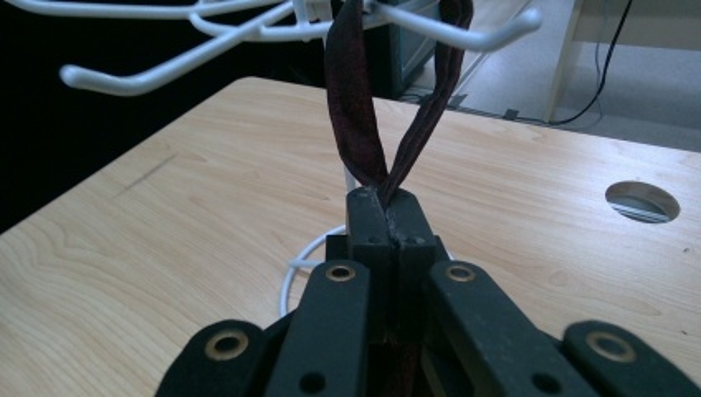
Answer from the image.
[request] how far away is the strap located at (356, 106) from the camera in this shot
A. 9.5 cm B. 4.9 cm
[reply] A.
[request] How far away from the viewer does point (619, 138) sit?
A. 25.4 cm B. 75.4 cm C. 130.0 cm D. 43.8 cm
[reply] C.
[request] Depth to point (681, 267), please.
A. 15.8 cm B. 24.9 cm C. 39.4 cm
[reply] B.
